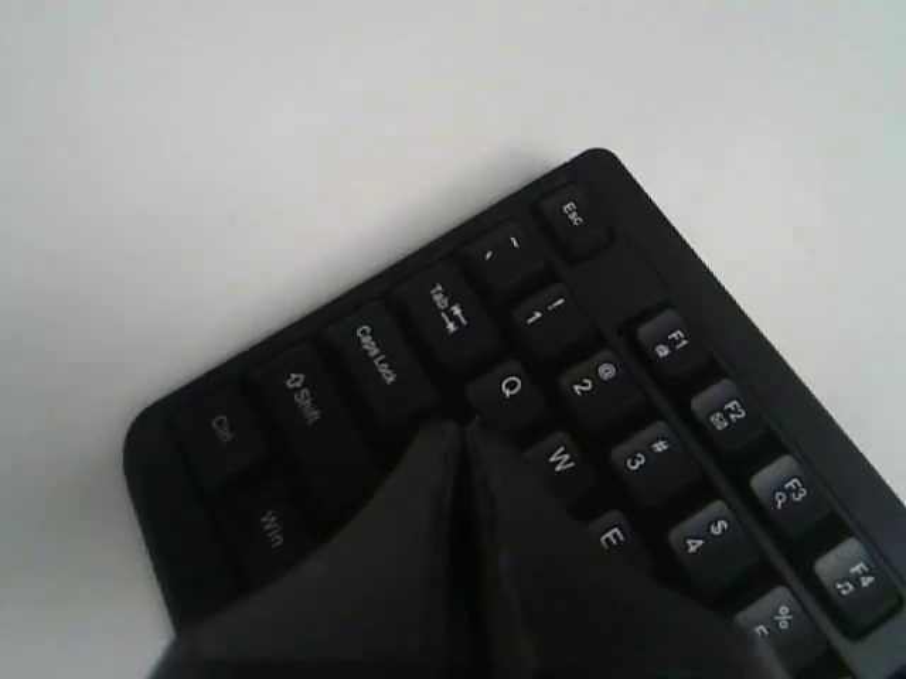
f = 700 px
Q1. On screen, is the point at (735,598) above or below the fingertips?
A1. below

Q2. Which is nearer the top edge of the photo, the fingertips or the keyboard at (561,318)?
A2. the keyboard at (561,318)

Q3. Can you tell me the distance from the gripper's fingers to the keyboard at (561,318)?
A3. 5.5cm

